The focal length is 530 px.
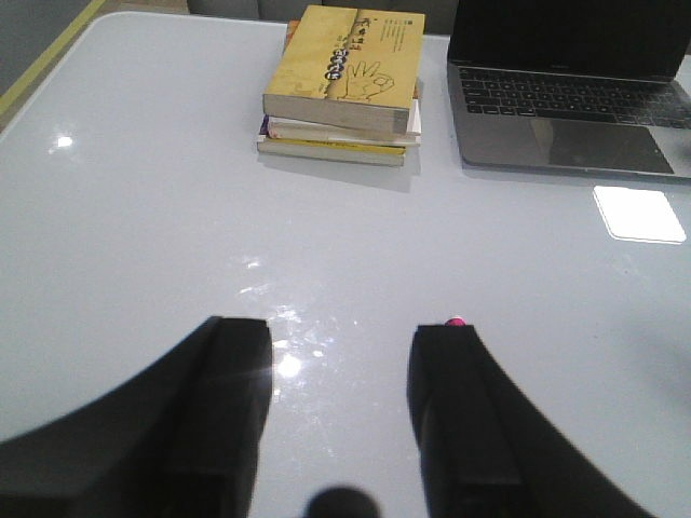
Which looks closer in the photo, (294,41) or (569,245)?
(569,245)

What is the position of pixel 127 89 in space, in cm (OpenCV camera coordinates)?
(-25.2, -16.9, 61.5)

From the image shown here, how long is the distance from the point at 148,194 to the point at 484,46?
1.476 ft

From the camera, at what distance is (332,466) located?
1.105ft

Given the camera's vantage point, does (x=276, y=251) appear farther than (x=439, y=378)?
Yes

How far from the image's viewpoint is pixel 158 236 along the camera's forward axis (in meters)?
0.462

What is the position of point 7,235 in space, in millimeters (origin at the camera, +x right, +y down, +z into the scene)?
(-287, 1, 451)

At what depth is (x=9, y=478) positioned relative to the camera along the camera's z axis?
2.38 inches

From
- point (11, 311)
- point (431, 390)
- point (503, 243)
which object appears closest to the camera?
point (431, 390)

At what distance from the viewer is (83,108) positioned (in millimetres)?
583

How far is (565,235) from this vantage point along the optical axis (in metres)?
0.494

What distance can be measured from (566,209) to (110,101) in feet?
1.636

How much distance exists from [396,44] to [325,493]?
18.09 inches

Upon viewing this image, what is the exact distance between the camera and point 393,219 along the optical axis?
1.625ft

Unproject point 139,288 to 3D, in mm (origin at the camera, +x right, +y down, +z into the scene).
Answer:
(-164, 43, 423)

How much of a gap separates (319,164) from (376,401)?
26.2 cm

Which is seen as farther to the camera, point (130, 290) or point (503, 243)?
point (503, 243)

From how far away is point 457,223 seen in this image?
0.497 meters

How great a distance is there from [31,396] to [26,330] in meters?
0.056

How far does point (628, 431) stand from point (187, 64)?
601 millimetres

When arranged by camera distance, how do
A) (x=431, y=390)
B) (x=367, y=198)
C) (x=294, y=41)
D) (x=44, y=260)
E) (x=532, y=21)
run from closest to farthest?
(x=431, y=390)
(x=44, y=260)
(x=367, y=198)
(x=294, y=41)
(x=532, y=21)

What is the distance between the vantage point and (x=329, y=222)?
488 millimetres

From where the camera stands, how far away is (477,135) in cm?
58.2
